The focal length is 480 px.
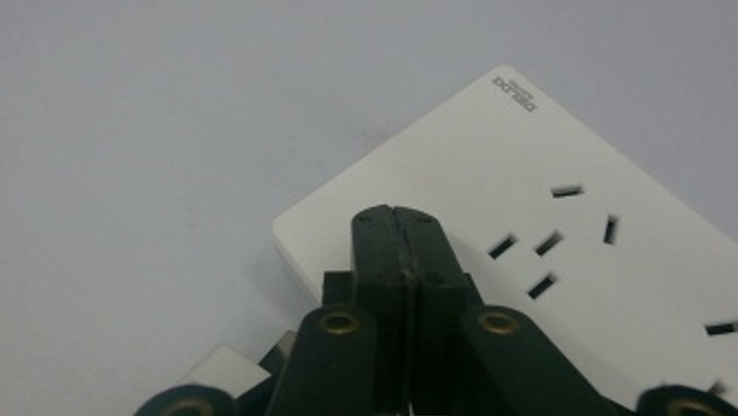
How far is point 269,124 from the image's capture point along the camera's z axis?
16.7cm

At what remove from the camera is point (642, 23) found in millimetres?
183

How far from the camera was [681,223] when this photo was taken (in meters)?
0.117

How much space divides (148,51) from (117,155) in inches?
1.93

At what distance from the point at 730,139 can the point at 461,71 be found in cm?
8.9

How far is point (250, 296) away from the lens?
0.453 feet

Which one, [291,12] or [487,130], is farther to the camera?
[291,12]

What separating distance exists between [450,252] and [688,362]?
0.201ft

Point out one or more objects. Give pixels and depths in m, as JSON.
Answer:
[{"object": "strip", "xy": [589, 254], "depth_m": 0.114}]

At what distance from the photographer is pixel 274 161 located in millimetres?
160

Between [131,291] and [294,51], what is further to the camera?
[294,51]

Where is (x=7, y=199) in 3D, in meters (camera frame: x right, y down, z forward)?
(-0.123, -0.003, 0.156)

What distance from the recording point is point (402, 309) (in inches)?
2.97

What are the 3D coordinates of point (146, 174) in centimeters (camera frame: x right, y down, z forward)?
(-7.5, -1.1, 15.9)

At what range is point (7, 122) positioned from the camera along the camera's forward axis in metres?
0.172

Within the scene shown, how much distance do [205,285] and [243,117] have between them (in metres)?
0.062

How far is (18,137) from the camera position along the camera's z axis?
16.9cm

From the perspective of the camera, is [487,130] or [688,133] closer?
[487,130]
